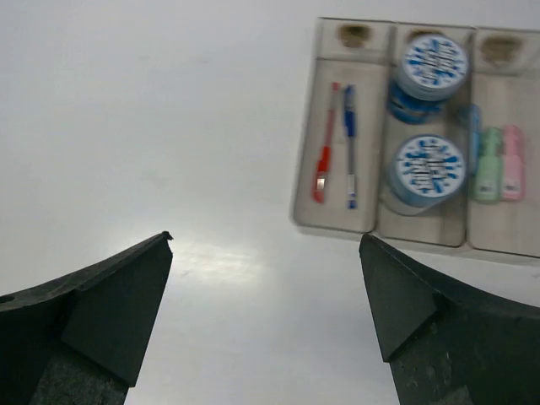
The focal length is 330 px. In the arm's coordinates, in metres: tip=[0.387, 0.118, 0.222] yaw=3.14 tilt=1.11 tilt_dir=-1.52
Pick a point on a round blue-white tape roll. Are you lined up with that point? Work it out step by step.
Round blue-white tape roll: at (426, 175)
Spot straight below the gripper: (293, 264)
Error right in the image ≈ 0.121 m
Error up in the image ≈ 0.072 m
Image right, in the arm's axes = (cos(yaw), sin(yaw)) = (cos(3.14), sin(3.14)) = (-1.000, 0.002)
Image up, in the arm's axes = (-sin(yaw), cos(yaw)) = (-0.002, -1.000)
Move = error right × image right + error up × image up = 0.121 × (-1.000, 0.002) + 0.072 × (-0.002, -1.000) = (-0.121, -0.072) m
New position = tip + move = (0.387, 0.118) + (-0.121, -0.072) = (0.266, 0.046) m
Length of the move = √((-0.121)² + (-0.072)²) = 0.141 m
Lined up (within 0.02 m)? 0.141 ≥ 0.02, so no
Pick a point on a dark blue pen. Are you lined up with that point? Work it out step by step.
Dark blue pen: at (349, 118)
Spot straight below the gripper: (293, 264)
Error right in the image ≈ 0.067 m
Error up in the image ≈ 0.167 m
Image right, in the arm's axes = (cos(yaw), sin(yaw)) = (cos(3.14), sin(3.14)) = (-1.000, 0.002)
Image up, in the arm's axes = (-sin(yaw), cos(yaw)) = (-0.002, -1.000)
Move = error right × image right + error up × image up = 0.067 × (-1.000, 0.002) + 0.167 × (-0.002, -1.000) = (-0.067, -0.167) m
New position = tip + move = (0.387, 0.118) + (-0.067, -0.167) = (0.320, -0.049) m
Length of the move = √((-0.067)² + (-0.167)²) = 0.180 m
Lined up (within 0.02 m)? 0.180 ≥ 0.02, so no
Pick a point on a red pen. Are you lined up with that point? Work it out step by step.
Red pen: at (323, 164)
Spot straight below the gripper: (293, 264)
Error right in the image ≈ 0.035 m
Error up in the image ≈ 0.111 m
Image right, in the arm's axes = (cos(yaw), sin(yaw)) = (cos(3.14), sin(3.14)) = (-1.000, 0.002)
Image up, in the arm's axes = (-sin(yaw), cos(yaw)) = (-0.002, -1.000)
Move = error right × image right + error up × image up = 0.035 × (-1.000, 0.002) + 0.111 × (-0.002, -1.000) = (-0.035, -0.111) m
New position = tip + move = (0.387, 0.118) + (-0.035, -0.111) = (0.352, 0.007) m
Length of the move = √((-0.035)² + (-0.111)²) = 0.116 m
Lined up (within 0.02 m)? 0.116 ≥ 0.02, so no
